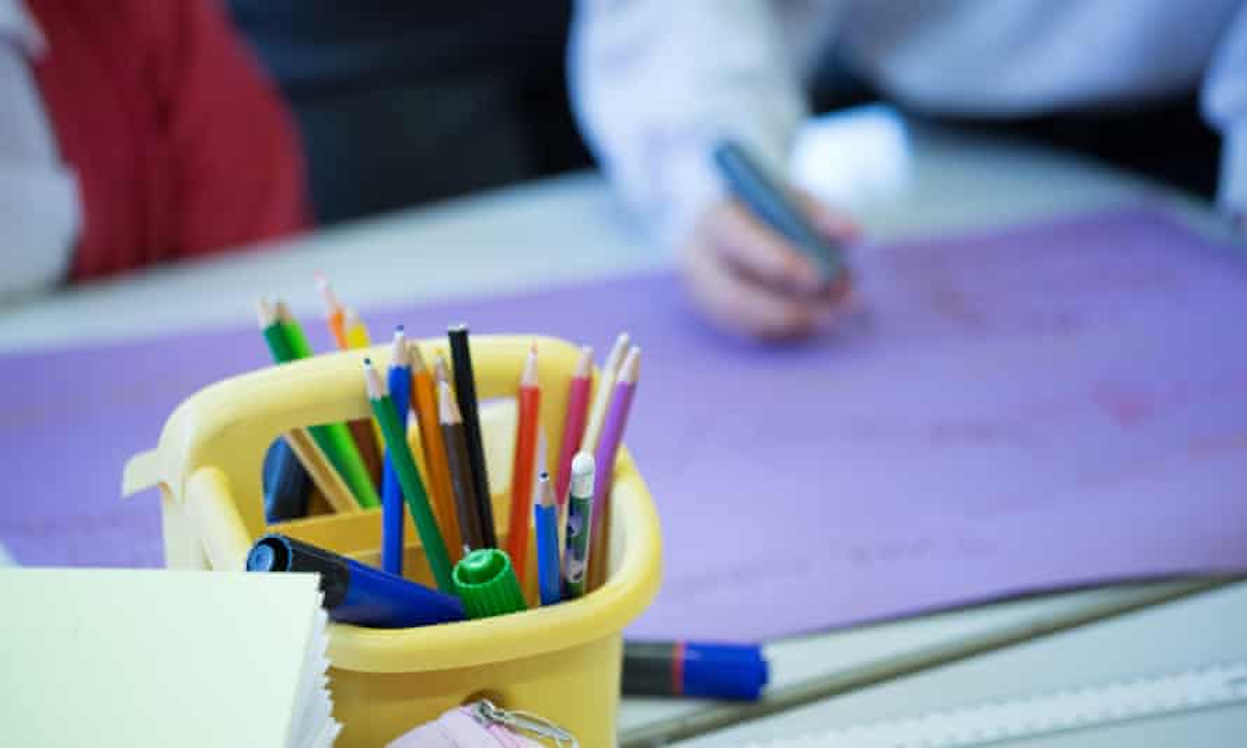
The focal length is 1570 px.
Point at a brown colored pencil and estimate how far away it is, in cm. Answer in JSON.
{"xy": [436, 453], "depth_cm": 57.3}
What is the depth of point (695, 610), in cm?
74.0
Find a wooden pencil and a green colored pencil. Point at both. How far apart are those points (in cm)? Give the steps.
Wooden pencil: pixel (610, 464), depth: about 58.2 cm
Green colored pencil: pixel (409, 479), depth: about 55.8 cm
Difference in the image plane: about 7.1 cm
Depth difference = 58.2 - 55.8 = 2.4 cm
Straight-line distance = sqrt(difference in the image plane^2 + depth difference^2) = sqrt(7.1^2 + 2.4^2) = 7.5 cm
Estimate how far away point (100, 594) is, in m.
0.515
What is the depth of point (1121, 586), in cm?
74.7
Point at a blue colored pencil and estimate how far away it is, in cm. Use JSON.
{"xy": [387, 471], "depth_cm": 56.3}
